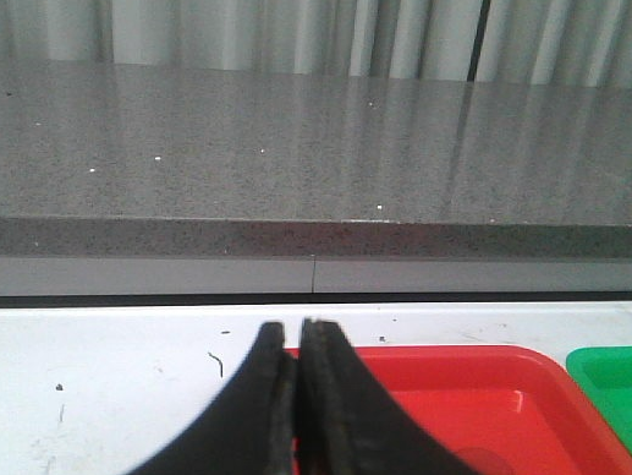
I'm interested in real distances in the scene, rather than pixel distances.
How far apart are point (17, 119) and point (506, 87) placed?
2.887 ft

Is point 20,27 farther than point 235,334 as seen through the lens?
Yes

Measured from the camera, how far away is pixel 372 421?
8.2cm

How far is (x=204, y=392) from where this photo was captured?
487 millimetres

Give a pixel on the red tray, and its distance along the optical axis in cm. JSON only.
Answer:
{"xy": [485, 400], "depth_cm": 50.3}

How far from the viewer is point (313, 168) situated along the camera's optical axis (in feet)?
2.286

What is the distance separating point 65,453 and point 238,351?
6.46 inches

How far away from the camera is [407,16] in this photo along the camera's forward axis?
114.8cm

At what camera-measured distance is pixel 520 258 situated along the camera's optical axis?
2.057ft

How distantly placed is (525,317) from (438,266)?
0.106m

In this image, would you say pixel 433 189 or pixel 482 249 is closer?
pixel 482 249

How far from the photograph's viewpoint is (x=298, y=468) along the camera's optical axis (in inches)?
4.25

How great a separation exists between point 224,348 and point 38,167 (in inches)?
11.36

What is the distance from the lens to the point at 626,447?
1.413ft

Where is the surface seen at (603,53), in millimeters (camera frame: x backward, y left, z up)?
(-1234, -582, 374)

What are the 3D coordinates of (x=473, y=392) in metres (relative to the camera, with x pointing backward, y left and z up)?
(-0.510, -0.132, -0.130)

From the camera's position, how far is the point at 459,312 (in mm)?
629

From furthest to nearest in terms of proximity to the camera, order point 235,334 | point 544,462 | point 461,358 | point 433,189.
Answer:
point 433,189, point 235,334, point 461,358, point 544,462
